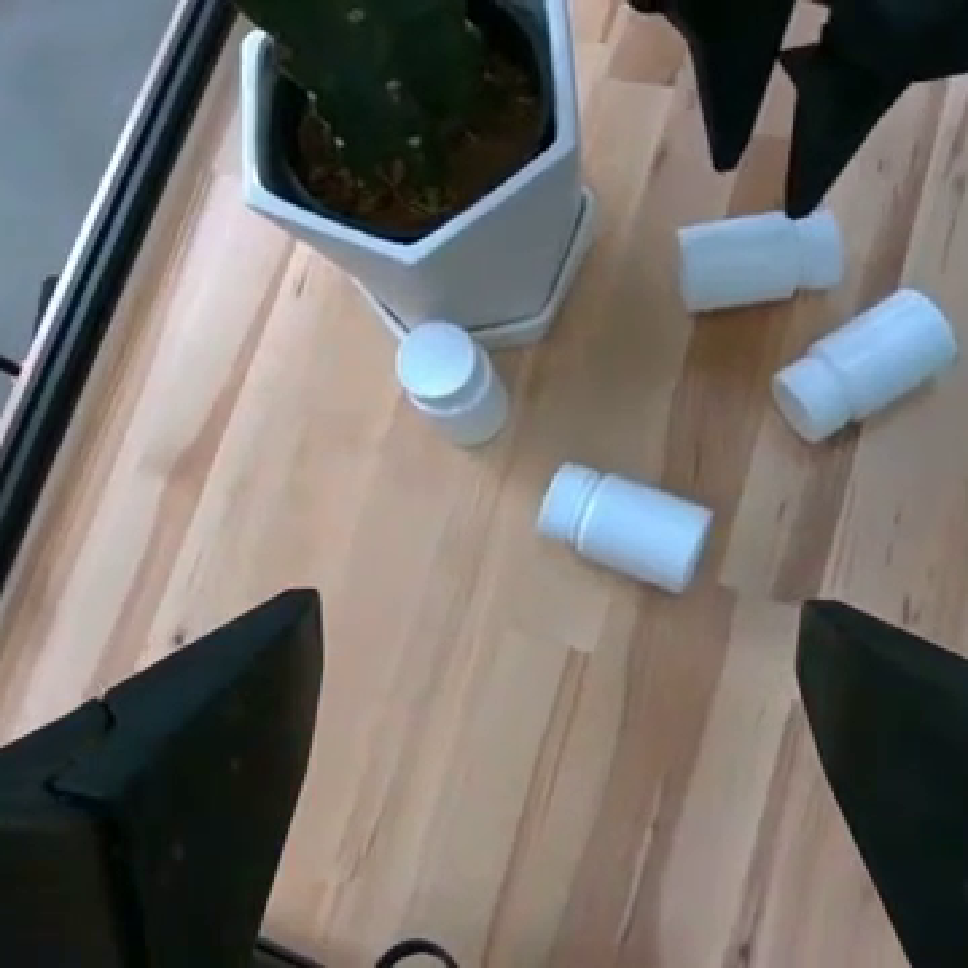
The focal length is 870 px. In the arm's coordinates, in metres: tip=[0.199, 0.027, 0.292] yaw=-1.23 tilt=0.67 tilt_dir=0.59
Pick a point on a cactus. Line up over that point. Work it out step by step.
Cactus: pixel (377, 55)
Going straight down, the gripper lands at: (649, 724)
Offset right in the picture ~ -0.069 m
Offset up in the picture ~ 0.202 m
Picture right, in the arm's axes = (cos(yaw), sin(yaw)) = (cos(-1.23), sin(-1.23)) = (0.334, -0.942)
Picture up, in the arm's axes = (-sin(yaw), cos(yaw)) = (0.942, 0.334)
Move = offset right * picture right + offset up * picture up = -0.069 * (0.334, -0.942) + 0.202 * (0.942, 0.334) = (0.167, 0.132) m
New position = tip + move = (0.199, 0.027) + (0.167, 0.132) = (0.366, 0.159) m
Distance to move = sqrt(0.167**2 + 0.132**2) = 0.213 m
Already lined up (within 0.02 m)? 0.213 >= 0.02, so no
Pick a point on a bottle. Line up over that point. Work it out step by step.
Bottle: pixel (630, 525)
Going straight down, the gripper lands at: (649, 724)
Offset right in the picture ~ -0.002 m
Offset up in the picture ~ 0.081 m
Picture right, in the arm's axes = (cos(yaw), sin(yaw)) = (cos(-1.23), sin(-1.23)) = (0.334, -0.942)
Picture up, in the arm's axes = (-sin(yaw), cos(yaw)) = (0.942, 0.334)
Move = offset right * picture right + offset up * picture up = -0.002 * (0.334, -0.942) + 0.081 * (0.942, 0.334) = (0.076, 0.029) m
New position = tip + move = (0.199, 0.027) + (0.076, 0.029) = (0.275, 0.056) m
Distance to move = sqrt(0.076**2 + 0.029**2) = 0.081 m
Already lined up (within 0.02 m)? 0.081 >= 0.02, so no
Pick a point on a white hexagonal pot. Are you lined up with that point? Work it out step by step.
White hexagonal pot: pixel (479, 278)
Going straight down, the gripper lands at: (649, 724)
Offset right in the picture ~ -0.056 m
Offset up in the picture ~ 0.176 m
Picture right, in the arm's axes = (cos(yaw), sin(yaw)) = (cos(-1.23), sin(-1.23)) = (0.334, -0.942)
Picture up, in the arm's axes = (-sin(yaw), cos(yaw)) = (0.942, 0.334)
Move = offset right * picture right + offset up * picture up = -0.056 * (0.334, -0.942) + 0.176 * (0.942, 0.334) = (0.147, 0.112) m
New position = tip + move = (0.199, 0.027) + (0.147, 0.112) = (0.346, 0.139) m
Distance to move = sqrt(0.147**2 + 0.112**2) = 0.185 m
Lined up (within 0.02 m)? 0.185 >= 0.02, so no
